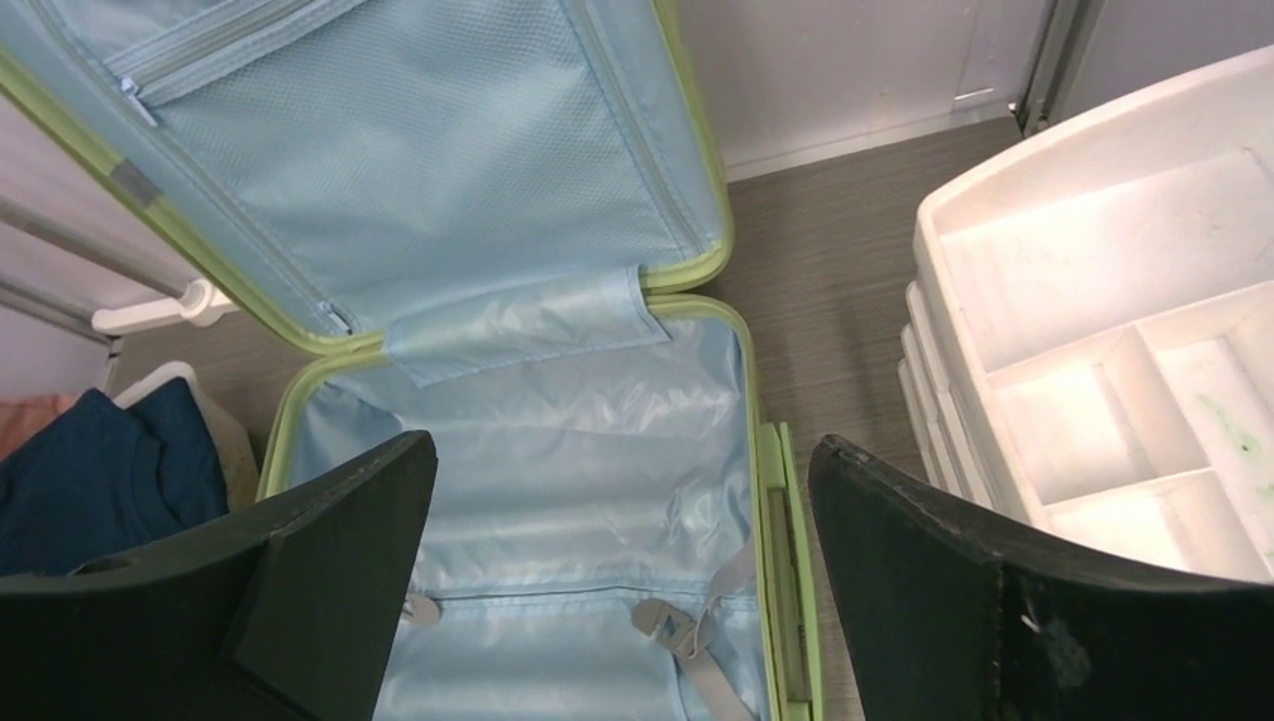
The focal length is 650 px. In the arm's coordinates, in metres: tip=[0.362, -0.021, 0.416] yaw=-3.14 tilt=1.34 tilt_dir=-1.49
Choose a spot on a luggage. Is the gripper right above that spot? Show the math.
Luggage: at (427, 171)
Where the gripper would land: (765, 593)
Offset right in the picture ≈ -0.198 m
Offset up in the picture ≈ 0.280 m
Picture right, in the arm's axes = (cos(yaw), sin(yaw)) = (cos(-3.14), sin(-3.14)) = (-1.000, -0.002)
Picture up, in the arm's axes = (-sin(yaw), cos(yaw)) = (0.002, -1.000)
Move = offset right · picture right + offset up · picture up = -0.198 · (-1.000, -0.002) + 0.280 · (0.002, -1.000) = (0.199, -0.280) m
Goal = tip + move = (0.362, -0.021) + (0.199, -0.280) = (0.561, -0.301) m
Length of the move = √(0.199² + (-0.280)²) = 0.344 m
Lined up (within 0.02 m)? 0.344 ≥ 0.02, so no
